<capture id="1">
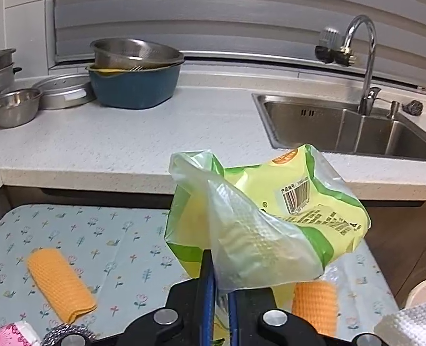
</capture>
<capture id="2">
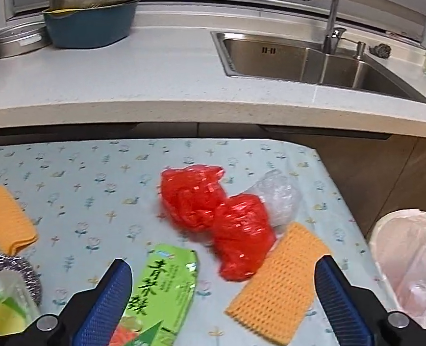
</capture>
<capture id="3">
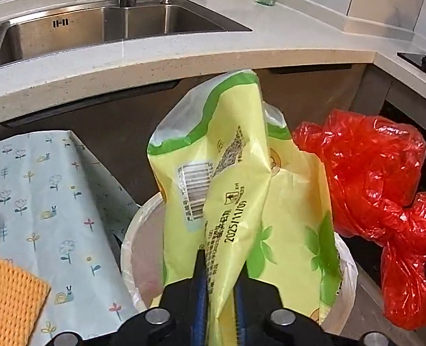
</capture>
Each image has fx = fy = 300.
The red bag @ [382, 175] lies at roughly 15.1 centimeters from the camera.
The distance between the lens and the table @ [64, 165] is 33.7 centimeters.
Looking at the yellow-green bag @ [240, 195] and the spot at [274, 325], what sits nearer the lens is the spot at [274, 325].
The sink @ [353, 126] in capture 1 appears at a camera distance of 94.9 centimeters.
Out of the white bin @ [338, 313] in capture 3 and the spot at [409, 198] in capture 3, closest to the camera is the spot at [409, 198] in capture 3.
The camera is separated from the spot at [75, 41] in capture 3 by 75.4 centimeters.
